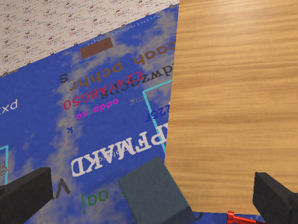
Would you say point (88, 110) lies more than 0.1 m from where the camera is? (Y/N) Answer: Y.
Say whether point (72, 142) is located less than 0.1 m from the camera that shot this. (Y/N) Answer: N.
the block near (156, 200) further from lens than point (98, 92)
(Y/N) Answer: N.
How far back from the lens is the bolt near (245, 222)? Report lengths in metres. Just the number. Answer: 0.139
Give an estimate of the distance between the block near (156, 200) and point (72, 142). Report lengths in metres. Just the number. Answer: 0.118
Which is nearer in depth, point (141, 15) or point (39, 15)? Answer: point (141, 15)
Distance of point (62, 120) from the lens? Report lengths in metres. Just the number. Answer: 0.237
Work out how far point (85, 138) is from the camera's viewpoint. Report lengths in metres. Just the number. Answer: 0.218
